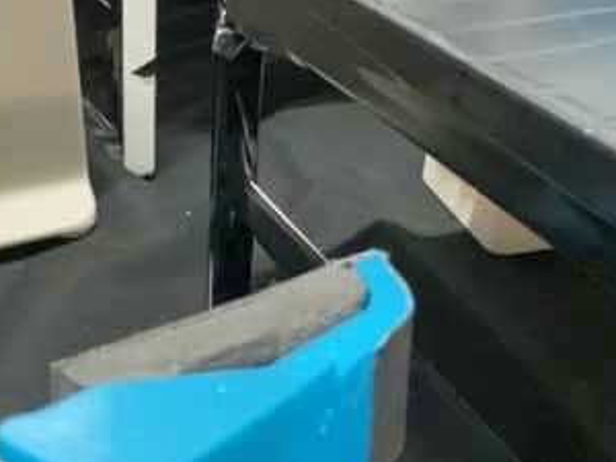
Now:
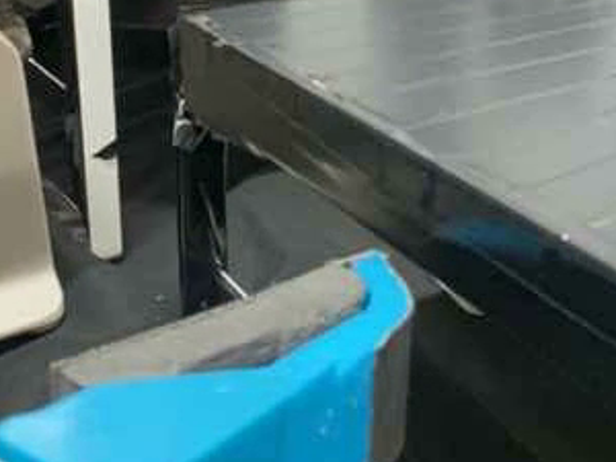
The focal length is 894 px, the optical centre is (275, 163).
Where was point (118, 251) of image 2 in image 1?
[150, 168]
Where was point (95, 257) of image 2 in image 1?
[128, 172]
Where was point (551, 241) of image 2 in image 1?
[573, 134]
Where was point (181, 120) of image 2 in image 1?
[222, 29]
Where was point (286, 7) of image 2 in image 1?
out of view
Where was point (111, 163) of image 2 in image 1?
[149, 81]
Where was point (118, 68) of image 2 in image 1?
out of view
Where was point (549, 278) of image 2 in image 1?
[569, 171]
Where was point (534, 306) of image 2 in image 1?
[553, 200]
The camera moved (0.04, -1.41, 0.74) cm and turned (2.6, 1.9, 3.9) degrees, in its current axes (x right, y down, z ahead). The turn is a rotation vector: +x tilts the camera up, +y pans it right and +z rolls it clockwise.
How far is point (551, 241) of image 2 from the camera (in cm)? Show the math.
In image 1: (573, 134)
Lens distortion: small
Without the rotation = (573, 134) rotated by (-2.6, -1.9, -3.9) degrees = (539, 156)
Shift in y = 156 - 241 = -85 px
Pixels from centre = 156 - 163 = -7 px
Depth = (focal length * move down - pixels from centre * move ahead) / shift = (894 * (-1.41) - (-7) * 0.74) / (-85) = (-1260.54 - (-5.18)) / (-85) = -1255.36 / (-85) = 14.8 cm
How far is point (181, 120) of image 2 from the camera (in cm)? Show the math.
In image 1: (222, 29)
Lens distortion: small
Without the rotation = (222, 29) rotated by (-2.6, -1.9, -3.9) degrees = (185, 75)
Shift in y = 75 - 120 = -45 px
Pixels from centre = 75 - 163 = -88 px
Depth = (focal length * move down - pixels from centre * move ahead) / shift = (894 * (-1.41) - (-88) * 0.74) / (-45) = (-1260.54 - (-65.12)) / (-45) = -1195.42 / (-45) = 26.6 cm
